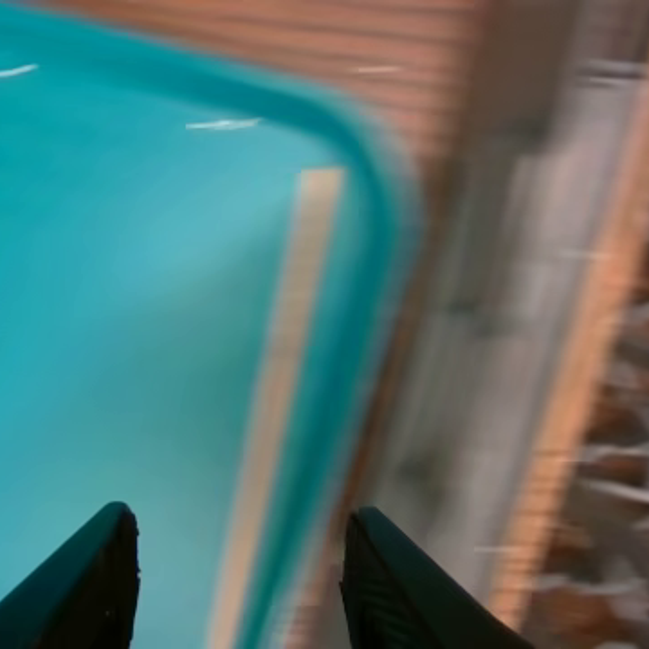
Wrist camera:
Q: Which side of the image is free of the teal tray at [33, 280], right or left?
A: right
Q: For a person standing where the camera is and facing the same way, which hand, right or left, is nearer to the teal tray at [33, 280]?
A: left
